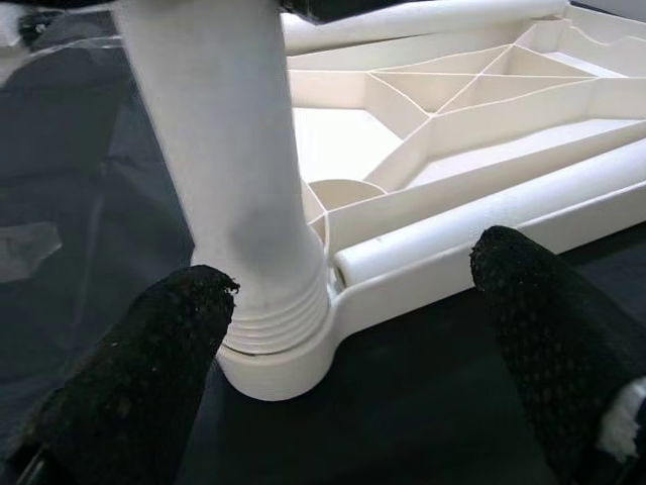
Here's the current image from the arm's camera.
Guess how far point (523, 288) is from the lens. Use centimeters. -> 7.8 centimeters
how far between point (398, 386) and point (193, 292)
Use centimeters. -> 13.1 centimeters
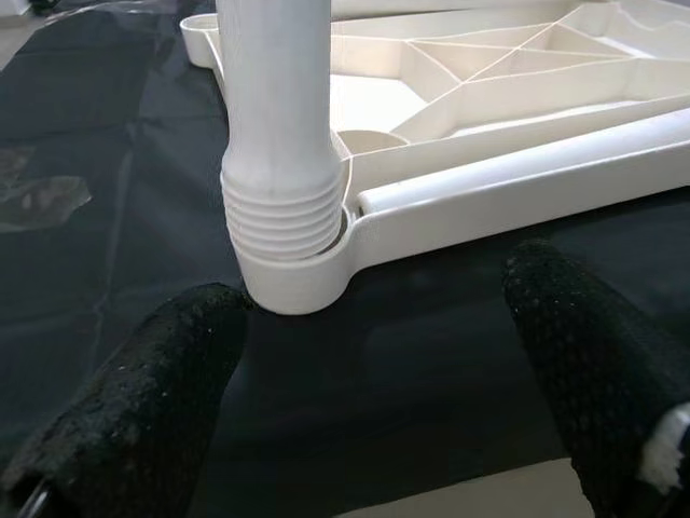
Guess how far point (162, 100) is from the lens. Use centimeters. -> 38.0 centimeters
how far between point (162, 100) and point (431, 245)
Use centimeters. -> 28.4 centimeters
